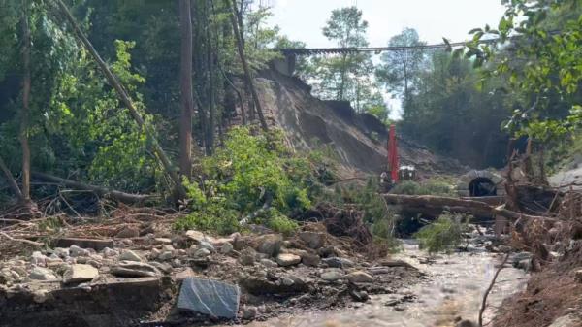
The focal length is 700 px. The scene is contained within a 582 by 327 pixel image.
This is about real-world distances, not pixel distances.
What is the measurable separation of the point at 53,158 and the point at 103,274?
673 cm

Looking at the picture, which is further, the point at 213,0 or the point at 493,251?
the point at 213,0

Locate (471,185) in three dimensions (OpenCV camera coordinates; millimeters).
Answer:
(4582, 565, 17781)

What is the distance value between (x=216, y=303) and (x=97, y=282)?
125cm

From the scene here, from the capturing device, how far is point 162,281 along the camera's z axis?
24.6 feet

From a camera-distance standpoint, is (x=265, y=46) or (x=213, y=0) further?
(x=265, y=46)

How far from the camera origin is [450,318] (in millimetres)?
7504

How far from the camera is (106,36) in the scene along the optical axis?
2073cm

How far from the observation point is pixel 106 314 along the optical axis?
708cm

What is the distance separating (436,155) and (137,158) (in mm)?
29748

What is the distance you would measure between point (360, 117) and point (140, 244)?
30.4 meters

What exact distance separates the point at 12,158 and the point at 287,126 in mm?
16631

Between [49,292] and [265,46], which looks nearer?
[49,292]

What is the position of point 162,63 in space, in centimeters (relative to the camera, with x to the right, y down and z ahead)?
(-364, -283, 1986)

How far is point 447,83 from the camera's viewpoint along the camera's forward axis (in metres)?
43.1

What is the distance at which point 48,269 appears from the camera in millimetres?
7613

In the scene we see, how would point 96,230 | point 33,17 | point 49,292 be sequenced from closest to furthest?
point 49,292 → point 96,230 → point 33,17

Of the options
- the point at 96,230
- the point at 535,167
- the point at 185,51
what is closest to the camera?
the point at 96,230

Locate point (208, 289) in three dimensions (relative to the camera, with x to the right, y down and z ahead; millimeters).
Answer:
(-887, 1349, 7512)

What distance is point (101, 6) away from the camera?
2117cm

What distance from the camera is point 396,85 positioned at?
178 ft

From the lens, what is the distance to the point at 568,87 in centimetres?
556

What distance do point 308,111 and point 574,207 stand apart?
85.1 feet
